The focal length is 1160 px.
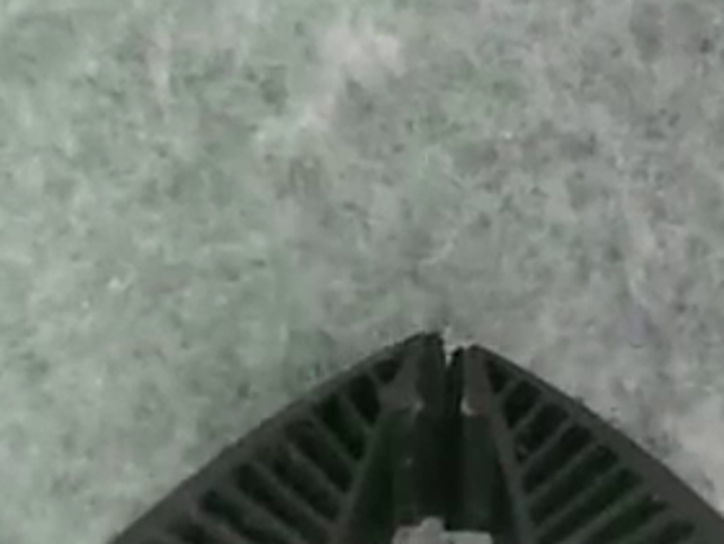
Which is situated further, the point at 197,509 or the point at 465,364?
the point at 465,364

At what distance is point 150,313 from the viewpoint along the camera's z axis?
12.7 cm

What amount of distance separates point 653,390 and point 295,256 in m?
0.044

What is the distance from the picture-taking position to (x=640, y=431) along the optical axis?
0.133 m

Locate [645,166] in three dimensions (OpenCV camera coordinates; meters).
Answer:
(0.033, -0.012, 0.131)

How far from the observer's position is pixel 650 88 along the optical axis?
0.130 meters

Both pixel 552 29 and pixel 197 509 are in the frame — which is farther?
pixel 552 29

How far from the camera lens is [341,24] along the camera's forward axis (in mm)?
126

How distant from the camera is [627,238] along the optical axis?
0.430 ft

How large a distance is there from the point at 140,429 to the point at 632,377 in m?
0.054

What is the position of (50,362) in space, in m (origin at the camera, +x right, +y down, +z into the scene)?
(-0.031, 0.009, 0.126)

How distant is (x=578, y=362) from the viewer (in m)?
0.131

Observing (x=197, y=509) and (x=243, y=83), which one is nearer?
(x=197, y=509)

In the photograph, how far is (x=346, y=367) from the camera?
0.423 feet

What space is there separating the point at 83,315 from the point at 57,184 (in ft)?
0.045

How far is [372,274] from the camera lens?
0.422 feet

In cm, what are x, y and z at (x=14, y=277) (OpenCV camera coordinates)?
(-3.5, 0.0, 12.5)

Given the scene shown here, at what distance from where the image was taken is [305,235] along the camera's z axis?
128 millimetres

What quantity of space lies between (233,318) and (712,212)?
56 millimetres
